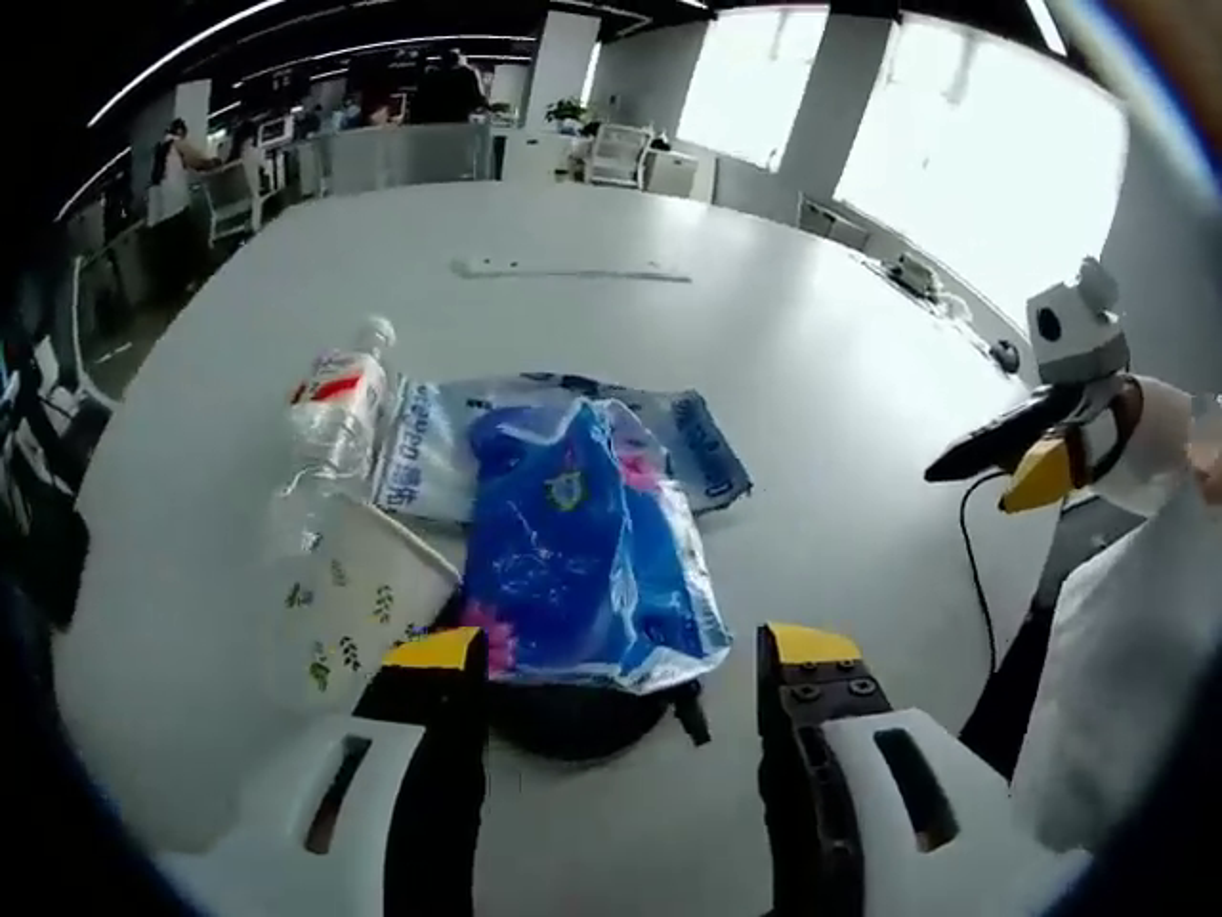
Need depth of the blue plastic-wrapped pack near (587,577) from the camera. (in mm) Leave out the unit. 153
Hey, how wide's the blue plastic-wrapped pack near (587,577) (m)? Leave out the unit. 0.109
